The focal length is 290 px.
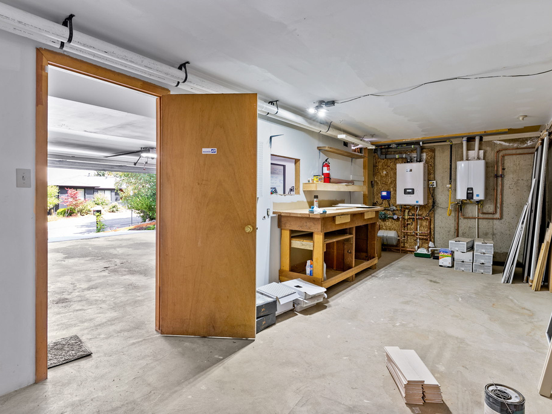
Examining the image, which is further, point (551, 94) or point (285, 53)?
point (551, 94)

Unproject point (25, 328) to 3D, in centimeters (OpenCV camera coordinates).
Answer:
(-167, 81, 197)

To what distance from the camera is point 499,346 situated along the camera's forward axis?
8.07ft

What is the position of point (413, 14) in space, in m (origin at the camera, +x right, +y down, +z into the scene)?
(0.87, -1.23, 1.82)

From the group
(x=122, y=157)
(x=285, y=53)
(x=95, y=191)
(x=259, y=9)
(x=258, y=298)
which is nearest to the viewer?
(x=259, y=9)

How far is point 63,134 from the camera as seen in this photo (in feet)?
18.0

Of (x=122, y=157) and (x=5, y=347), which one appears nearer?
(x=5, y=347)

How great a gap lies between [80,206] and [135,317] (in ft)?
46.5

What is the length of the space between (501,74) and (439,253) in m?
3.66

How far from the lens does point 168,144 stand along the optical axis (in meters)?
2.64

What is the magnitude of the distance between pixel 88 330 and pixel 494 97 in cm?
513

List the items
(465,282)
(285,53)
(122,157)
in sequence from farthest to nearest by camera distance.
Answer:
(122,157) → (465,282) → (285,53)

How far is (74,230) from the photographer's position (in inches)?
471

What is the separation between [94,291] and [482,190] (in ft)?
21.8

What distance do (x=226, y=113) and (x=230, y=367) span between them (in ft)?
6.88

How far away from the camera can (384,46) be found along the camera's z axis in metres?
2.25

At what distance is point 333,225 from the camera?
3758 mm

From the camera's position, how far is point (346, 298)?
3.66 m

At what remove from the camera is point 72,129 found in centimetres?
509

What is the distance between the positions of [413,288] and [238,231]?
111 inches

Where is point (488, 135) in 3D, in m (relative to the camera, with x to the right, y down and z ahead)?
(4.10, -1.37, 5.48)

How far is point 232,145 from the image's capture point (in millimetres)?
2622

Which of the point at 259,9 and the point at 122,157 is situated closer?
the point at 259,9
